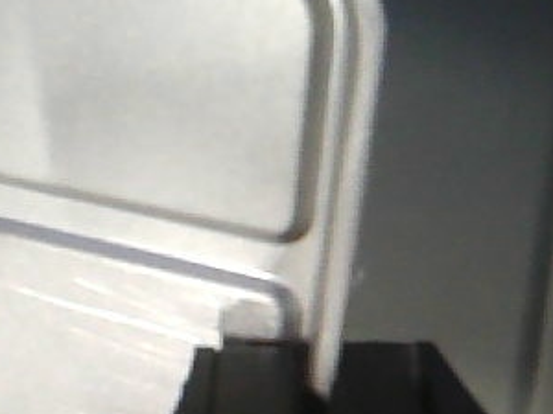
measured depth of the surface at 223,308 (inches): 5
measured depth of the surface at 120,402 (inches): 6
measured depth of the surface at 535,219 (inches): 12
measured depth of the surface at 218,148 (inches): 5
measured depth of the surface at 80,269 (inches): 6
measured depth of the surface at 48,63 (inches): 5
